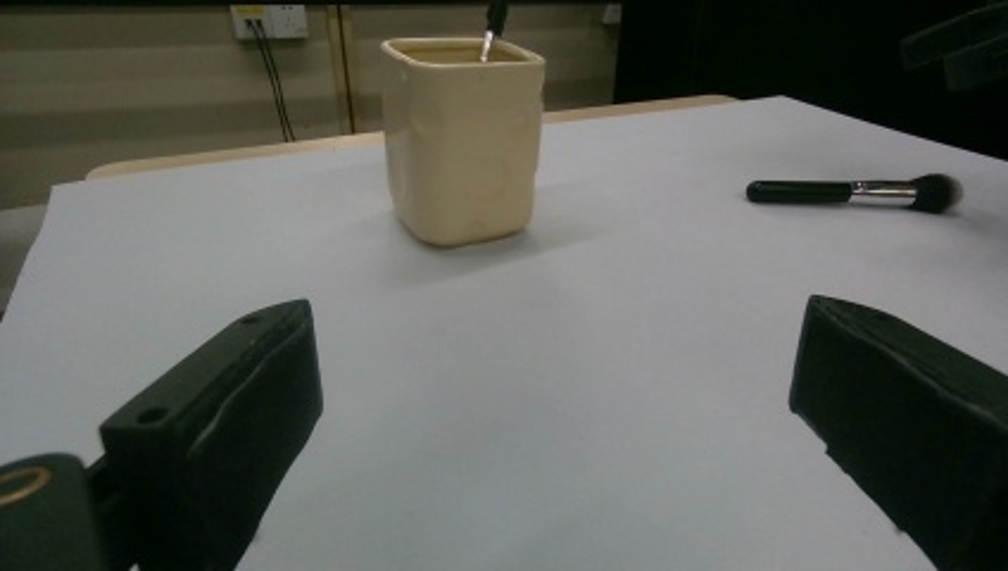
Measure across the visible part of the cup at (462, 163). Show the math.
Physical size ≈ 13.2 cm
Edges: (462, 39), (462, 241)
Size in the image = 241 - 39 = 202 px
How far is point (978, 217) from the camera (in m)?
0.40
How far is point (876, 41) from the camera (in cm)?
102.9
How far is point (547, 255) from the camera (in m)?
0.33
